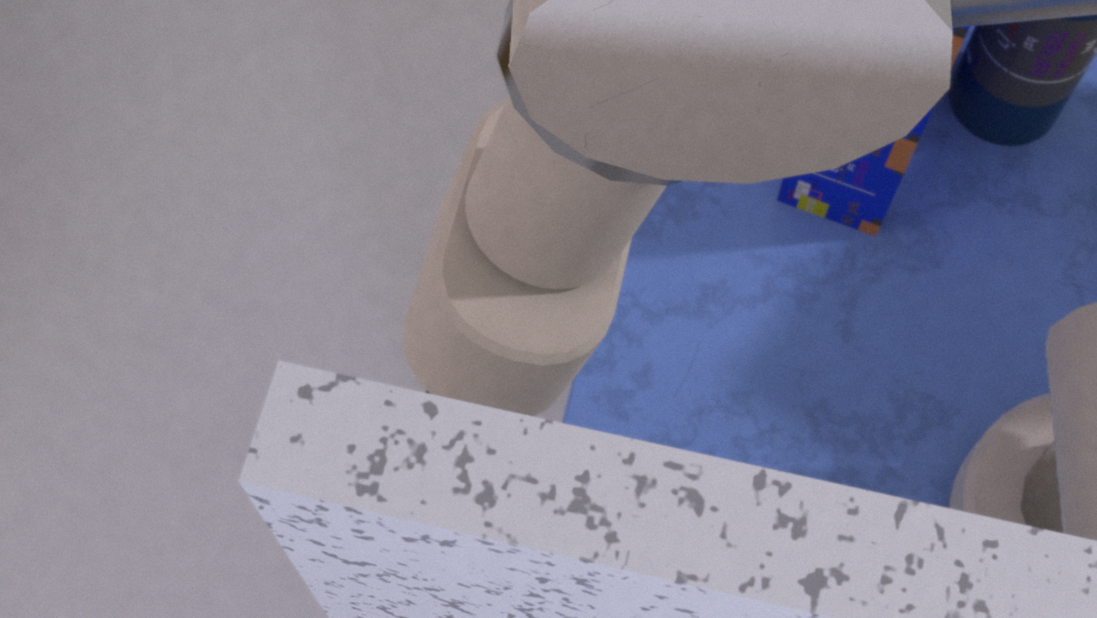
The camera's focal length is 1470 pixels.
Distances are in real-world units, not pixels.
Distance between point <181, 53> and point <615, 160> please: ~1637 millimetres
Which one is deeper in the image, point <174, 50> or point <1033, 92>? point <174, 50>
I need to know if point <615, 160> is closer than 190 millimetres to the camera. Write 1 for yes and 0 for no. 0
